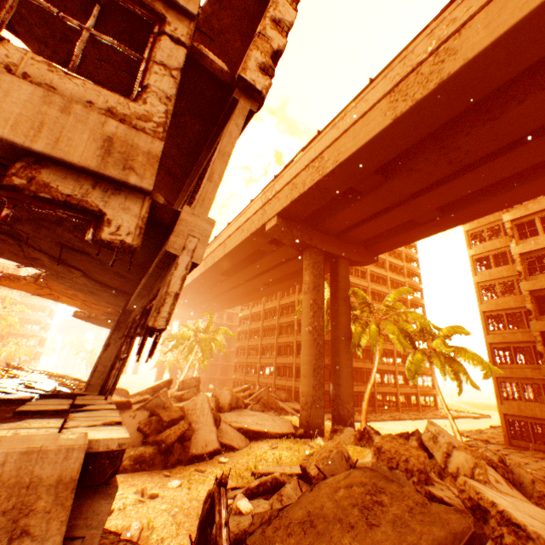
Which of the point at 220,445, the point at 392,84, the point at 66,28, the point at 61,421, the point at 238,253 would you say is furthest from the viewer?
the point at 238,253

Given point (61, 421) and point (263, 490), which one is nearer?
point (61, 421)

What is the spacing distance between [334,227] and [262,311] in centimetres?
2964

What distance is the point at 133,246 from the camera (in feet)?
9.04

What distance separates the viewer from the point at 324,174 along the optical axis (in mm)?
16172

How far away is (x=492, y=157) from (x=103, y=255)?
18.3m

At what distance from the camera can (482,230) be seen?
28766mm

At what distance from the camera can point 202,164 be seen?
6.09 meters

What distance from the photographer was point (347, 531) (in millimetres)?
3988

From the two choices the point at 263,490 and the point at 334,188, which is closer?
the point at 263,490

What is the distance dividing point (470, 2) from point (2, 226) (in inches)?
627

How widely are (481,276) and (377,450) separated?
28225 millimetres

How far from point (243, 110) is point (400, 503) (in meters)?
6.76

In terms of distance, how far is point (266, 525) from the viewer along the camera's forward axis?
4.58m

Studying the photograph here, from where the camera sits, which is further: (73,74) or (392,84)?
(392,84)

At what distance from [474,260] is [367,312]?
51.8 ft

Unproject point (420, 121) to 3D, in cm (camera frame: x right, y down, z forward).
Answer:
(670, -685, 1235)

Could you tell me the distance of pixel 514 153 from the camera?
45.1ft

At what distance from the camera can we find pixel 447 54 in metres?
10.6

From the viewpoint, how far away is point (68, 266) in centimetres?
570

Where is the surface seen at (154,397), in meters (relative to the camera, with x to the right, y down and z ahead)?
(-5.74, 6.07, 13.26)

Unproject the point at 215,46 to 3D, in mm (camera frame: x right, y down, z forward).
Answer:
(-1455, -5724, 6898)

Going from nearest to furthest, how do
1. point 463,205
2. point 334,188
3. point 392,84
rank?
point 392,84
point 334,188
point 463,205
